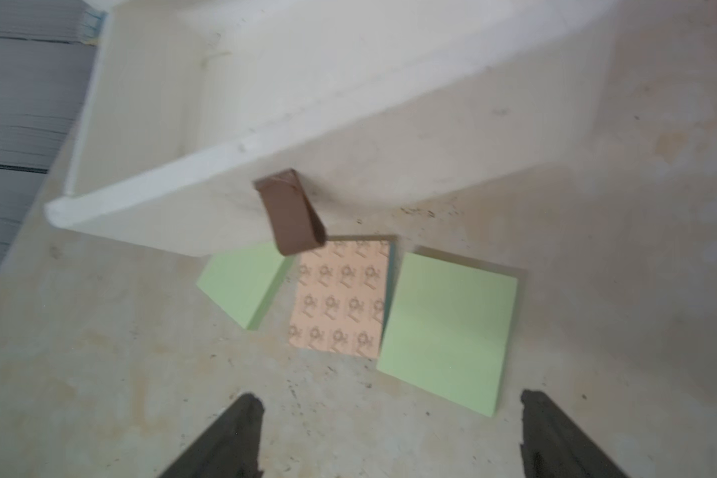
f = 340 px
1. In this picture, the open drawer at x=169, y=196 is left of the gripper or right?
Left, as far as I can tell.
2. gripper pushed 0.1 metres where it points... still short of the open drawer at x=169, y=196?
No.
